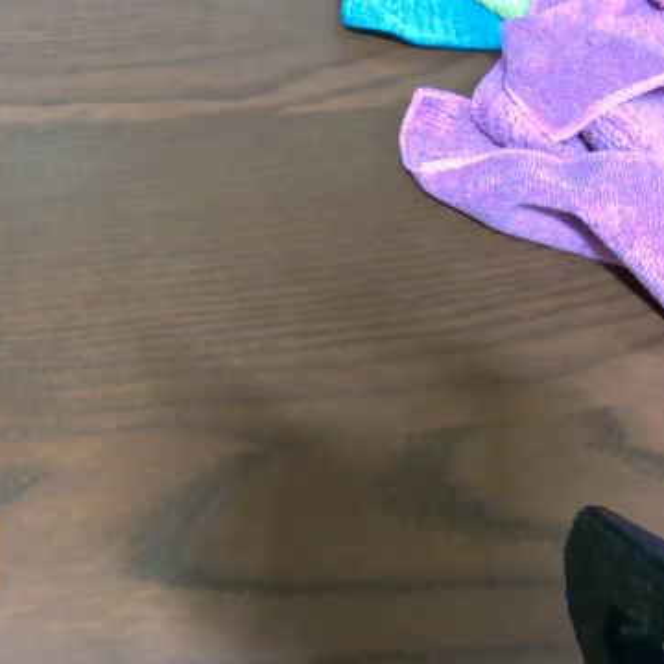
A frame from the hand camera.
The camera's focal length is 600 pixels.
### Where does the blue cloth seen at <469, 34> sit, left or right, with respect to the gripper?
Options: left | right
right

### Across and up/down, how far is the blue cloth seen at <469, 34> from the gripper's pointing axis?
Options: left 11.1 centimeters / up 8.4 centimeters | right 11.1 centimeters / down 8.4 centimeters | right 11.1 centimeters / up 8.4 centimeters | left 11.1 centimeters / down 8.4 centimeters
right 11.1 centimeters / up 8.4 centimeters

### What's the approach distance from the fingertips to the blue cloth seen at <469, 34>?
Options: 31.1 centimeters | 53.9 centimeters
31.1 centimeters

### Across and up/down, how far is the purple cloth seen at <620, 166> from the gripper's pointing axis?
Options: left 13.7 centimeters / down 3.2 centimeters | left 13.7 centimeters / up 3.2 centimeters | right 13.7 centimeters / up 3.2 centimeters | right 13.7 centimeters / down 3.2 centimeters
right 13.7 centimeters / up 3.2 centimeters

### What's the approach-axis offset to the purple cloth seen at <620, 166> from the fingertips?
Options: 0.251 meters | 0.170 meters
0.170 meters

